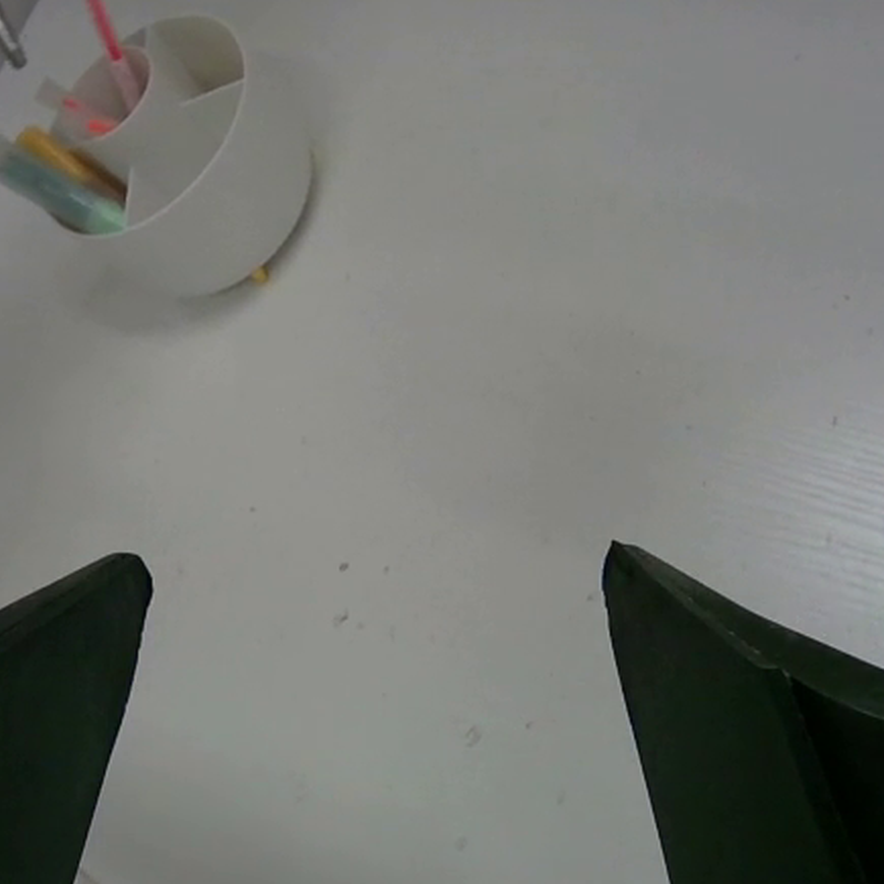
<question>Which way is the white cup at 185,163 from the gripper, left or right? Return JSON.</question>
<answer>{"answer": "left"}</answer>
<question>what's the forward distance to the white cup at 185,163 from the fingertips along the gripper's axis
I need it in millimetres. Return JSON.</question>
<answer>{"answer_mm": 337}</answer>
